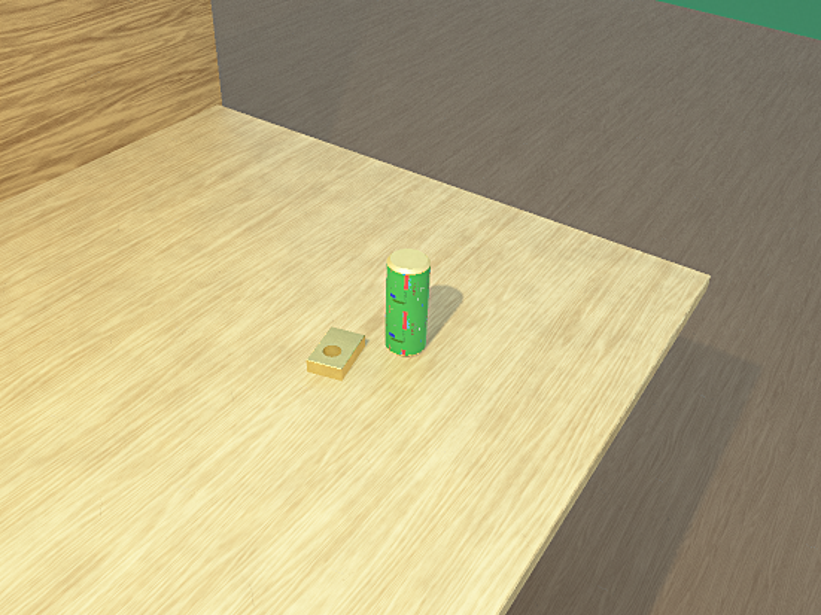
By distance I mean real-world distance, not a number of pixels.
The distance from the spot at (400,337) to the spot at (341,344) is 74 millimetres.
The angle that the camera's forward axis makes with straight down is 54 degrees.
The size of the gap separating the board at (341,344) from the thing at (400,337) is 26 millimetres.
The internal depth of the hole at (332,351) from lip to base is 14 millimetres.
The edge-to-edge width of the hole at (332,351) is 23 millimetres.
